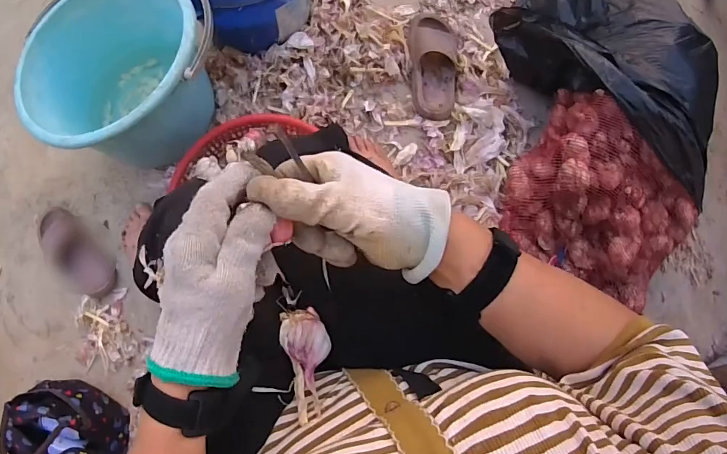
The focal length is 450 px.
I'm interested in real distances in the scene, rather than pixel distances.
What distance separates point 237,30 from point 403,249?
2.202 feet

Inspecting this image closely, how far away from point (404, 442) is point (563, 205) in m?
0.637

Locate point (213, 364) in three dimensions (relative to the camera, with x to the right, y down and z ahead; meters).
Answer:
(-0.095, 0.089, 0.265)

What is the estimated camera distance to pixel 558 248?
789 millimetres

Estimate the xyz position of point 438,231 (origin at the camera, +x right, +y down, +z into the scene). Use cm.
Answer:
(4.9, 0.2, 28.5)

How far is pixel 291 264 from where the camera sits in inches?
16.82

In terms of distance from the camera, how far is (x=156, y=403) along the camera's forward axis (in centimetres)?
25.7

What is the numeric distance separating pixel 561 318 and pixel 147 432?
30.3 centimetres

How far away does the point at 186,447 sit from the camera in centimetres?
25.6

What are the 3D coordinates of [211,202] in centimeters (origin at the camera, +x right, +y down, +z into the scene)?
(-9.3, -1.6, 26.4)

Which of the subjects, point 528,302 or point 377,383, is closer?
point 528,302

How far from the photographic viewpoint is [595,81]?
66.7 centimetres

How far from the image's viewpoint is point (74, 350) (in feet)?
2.449

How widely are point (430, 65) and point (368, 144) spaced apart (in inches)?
8.60

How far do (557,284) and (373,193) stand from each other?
14.6cm

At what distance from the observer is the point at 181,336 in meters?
0.256

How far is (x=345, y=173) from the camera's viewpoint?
294 mm

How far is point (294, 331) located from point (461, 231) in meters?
0.184

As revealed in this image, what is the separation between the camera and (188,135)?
76.5 centimetres
